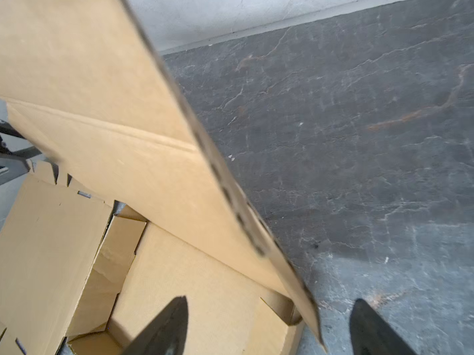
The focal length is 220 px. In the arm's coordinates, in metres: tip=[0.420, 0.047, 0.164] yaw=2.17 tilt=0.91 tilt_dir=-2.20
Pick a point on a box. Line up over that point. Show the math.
Box: pixel (44, 27)
Going straight down, the gripper lands at: (327, 288)
Error right in the picture ≈ -0.028 m
Error up in the picture ≈ 0.071 m
Picture right, in the arm's axes = (cos(yaw), sin(yaw)) = (cos(2.17), sin(2.17)) = (-0.564, 0.826)
Picture up, in the arm's axes = (-sin(yaw), cos(yaw)) = (-0.826, -0.564)
Move = error right · picture right + error up · picture up = -0.028 · (-0.564, 0.826) + 0.071 · (-0.826, -0.564) = (-0.043, -0.063) m
Target = tip + move = (0.420, 0.047) + (-0.043, -0.063) = (0.377, -0.016) m
Distance to move = √((-0.043)² + (-0.063)²) = 0.076 m
Lined up before the move (within 0.02 m)? 0.076 ≥ 0.02, so no
